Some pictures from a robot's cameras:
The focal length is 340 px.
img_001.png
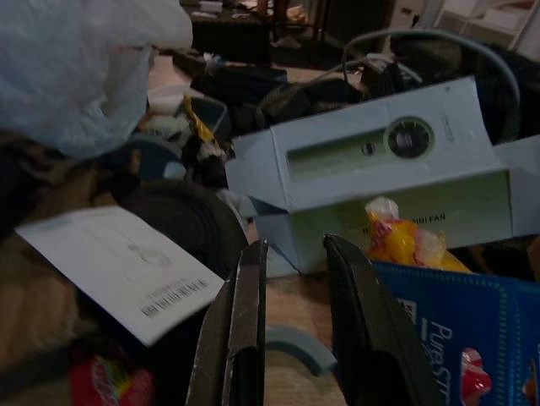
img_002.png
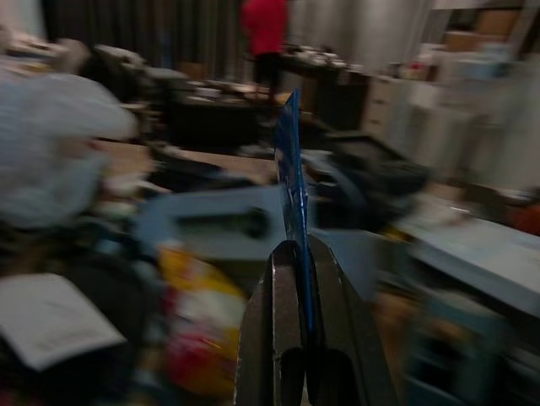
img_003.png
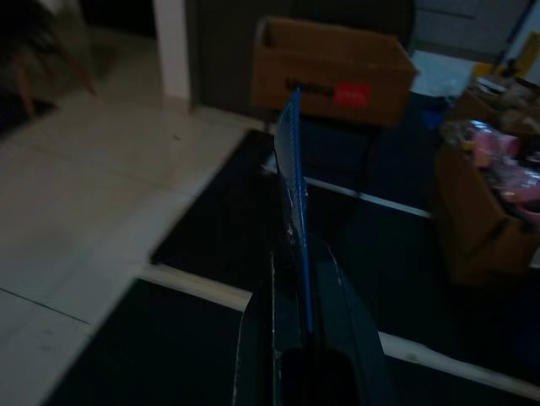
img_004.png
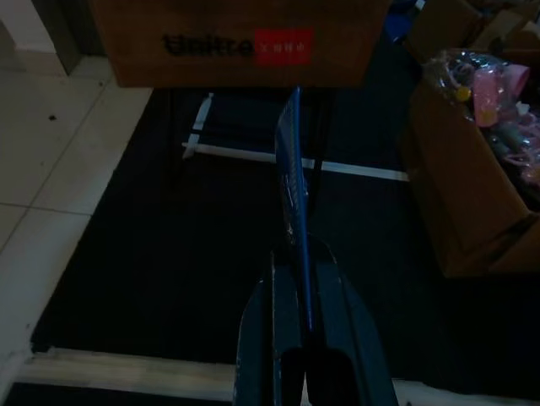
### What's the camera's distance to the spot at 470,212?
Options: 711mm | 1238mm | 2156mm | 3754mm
711mm

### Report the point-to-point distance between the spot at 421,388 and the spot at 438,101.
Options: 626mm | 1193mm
626mm

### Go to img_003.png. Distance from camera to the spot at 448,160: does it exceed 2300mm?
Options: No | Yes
No

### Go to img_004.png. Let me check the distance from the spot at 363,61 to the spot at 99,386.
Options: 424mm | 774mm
774mm

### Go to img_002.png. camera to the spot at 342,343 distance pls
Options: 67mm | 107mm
67mm

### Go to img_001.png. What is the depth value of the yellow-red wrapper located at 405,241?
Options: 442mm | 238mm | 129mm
238mm

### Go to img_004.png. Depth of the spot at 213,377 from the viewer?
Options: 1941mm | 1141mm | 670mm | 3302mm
670mm

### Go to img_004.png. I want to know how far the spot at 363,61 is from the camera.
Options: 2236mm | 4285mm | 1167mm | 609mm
609mm

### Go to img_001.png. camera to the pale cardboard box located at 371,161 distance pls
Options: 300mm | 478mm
300mm

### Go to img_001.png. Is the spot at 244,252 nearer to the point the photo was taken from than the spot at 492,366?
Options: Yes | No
Yes

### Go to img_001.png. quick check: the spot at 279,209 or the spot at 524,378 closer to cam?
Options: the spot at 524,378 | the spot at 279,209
the spot at 524,378

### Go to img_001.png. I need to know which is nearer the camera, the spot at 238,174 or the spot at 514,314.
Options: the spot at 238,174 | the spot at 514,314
the spot at 514,314

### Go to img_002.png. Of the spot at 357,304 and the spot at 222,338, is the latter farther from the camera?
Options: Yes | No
Yes

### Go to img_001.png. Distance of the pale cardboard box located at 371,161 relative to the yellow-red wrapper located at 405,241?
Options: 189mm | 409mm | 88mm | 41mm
88mm

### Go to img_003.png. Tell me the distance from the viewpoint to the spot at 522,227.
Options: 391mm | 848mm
848mm

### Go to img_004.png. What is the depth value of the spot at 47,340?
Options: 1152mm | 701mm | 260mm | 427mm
701mm

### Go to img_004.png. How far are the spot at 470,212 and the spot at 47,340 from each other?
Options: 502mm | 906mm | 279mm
906mm

